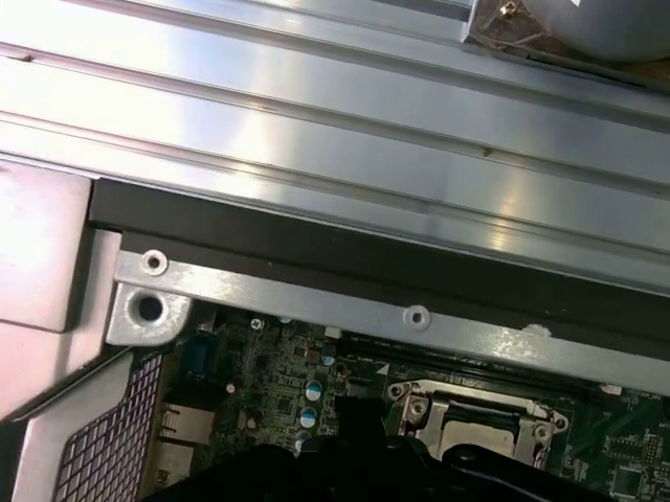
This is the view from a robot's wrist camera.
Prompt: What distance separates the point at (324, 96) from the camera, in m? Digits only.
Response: 0.252

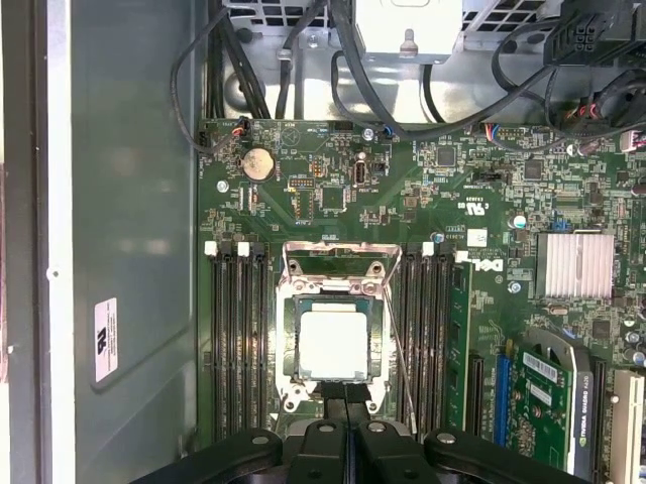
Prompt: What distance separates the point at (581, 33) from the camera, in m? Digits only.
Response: 0.187

